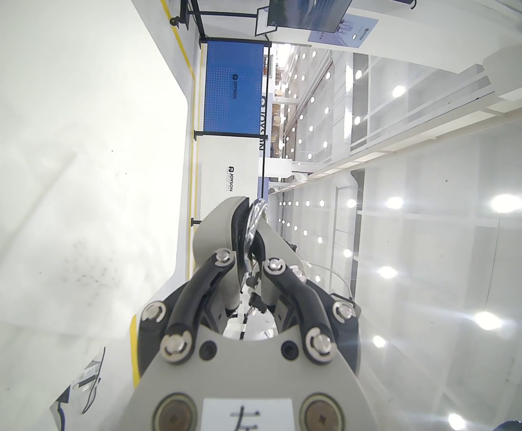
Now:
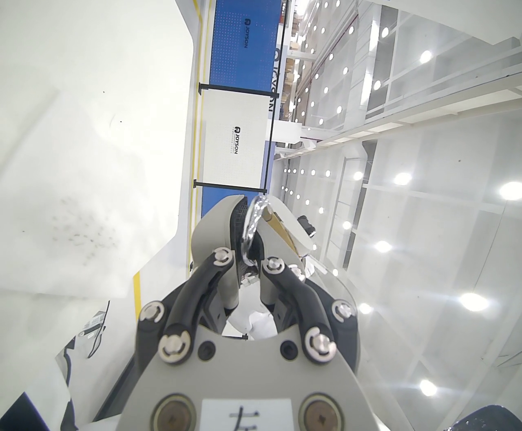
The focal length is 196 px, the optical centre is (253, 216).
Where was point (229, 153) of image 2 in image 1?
[224, 191]
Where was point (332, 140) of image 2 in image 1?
[322, 172]
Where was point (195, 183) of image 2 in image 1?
[192, 222]
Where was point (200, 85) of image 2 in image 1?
[195, 133]
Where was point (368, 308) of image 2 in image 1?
[381, 341]
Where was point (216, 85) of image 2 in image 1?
[210, 131]
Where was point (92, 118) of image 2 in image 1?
[102, 173]
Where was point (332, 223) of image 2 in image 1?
[332, 252]
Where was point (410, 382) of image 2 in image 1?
[436, 415]
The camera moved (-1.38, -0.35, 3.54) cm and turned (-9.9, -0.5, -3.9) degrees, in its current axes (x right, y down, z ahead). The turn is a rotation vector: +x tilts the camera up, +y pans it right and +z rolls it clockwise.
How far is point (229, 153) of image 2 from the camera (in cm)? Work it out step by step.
Match in image 1: (224, 191)
Lens distortion: small
Corrected for the turn = (224, 191) rotated by (9.9, 0.5, 3.9) degrees = (228, 154)
Shift in x = 228 - 229 = -1 px, too small to triangulate
Depth ≈ 300.2 cm
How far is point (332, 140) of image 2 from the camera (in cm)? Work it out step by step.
Match in image 1: (322, 172)
Lens distortion: small
Corrected for the turn = (322, 172) rotated by (9.9, 0.5, 3.9) degrees = (332, 140)
Shift in x = 332 - 332 = 0 px, too small to triangulate
Depth ≈ 943.3 cm
